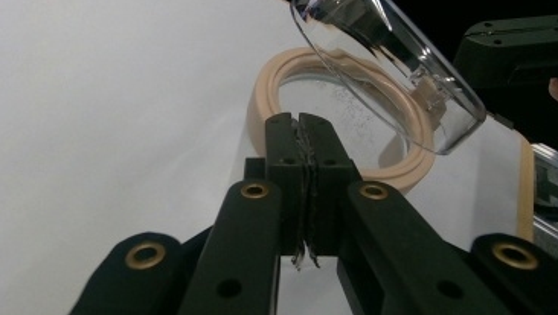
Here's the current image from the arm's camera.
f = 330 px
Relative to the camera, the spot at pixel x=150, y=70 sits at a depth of 25.0 cm.
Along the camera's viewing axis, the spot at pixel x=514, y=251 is 6.1 cm out.
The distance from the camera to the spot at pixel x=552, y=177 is 137.7 cm.
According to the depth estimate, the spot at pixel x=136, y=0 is 29.6 cm from the camera.
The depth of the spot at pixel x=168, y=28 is 28.5 cm.
